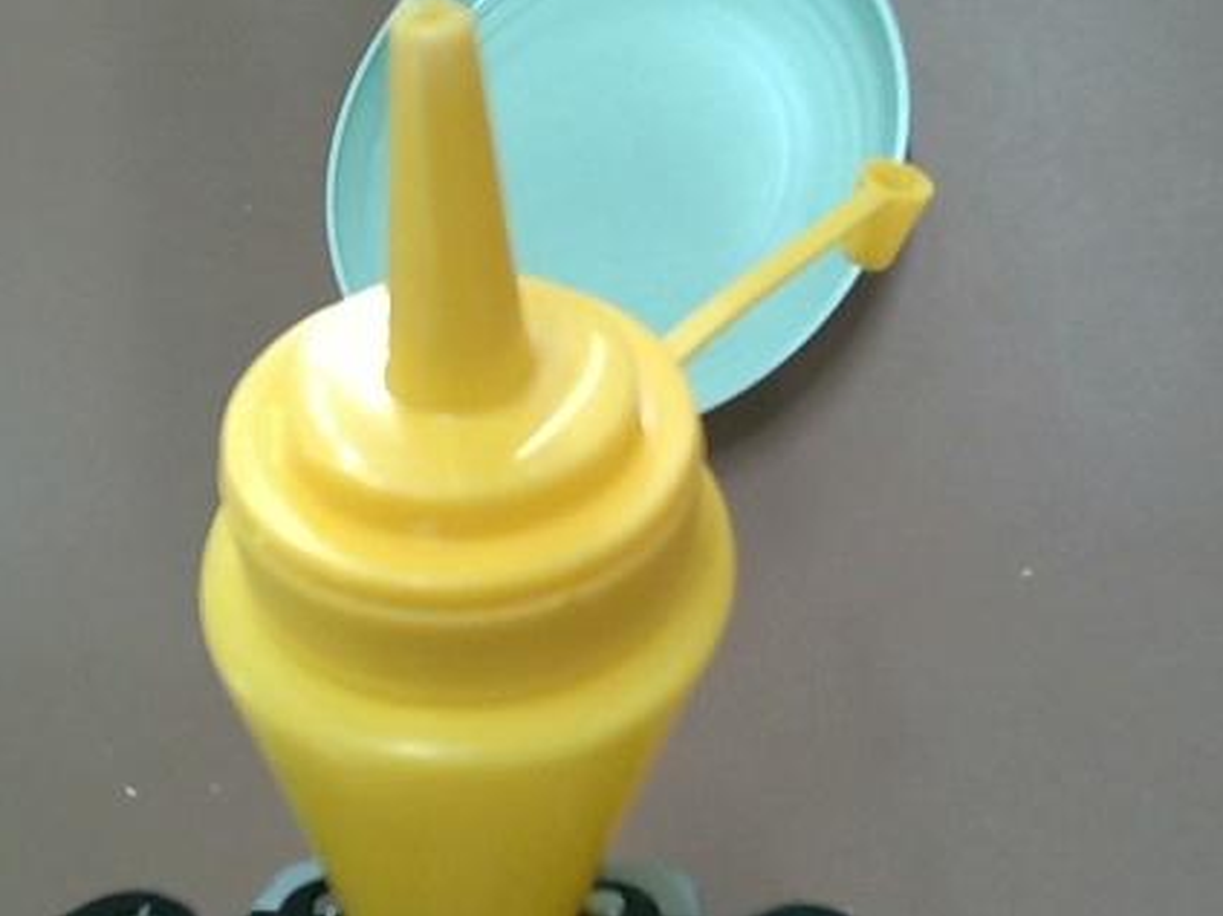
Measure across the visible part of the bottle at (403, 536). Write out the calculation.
True size ≈ 4.1 cm
Edges: (221, 459), (703, 663)
Size in the image = sqrt((703 - 221)^2 + (663 - 459)^2) = 523 px
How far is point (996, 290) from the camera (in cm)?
33.2
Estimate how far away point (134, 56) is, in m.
0.483
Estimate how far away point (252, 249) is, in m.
0.437
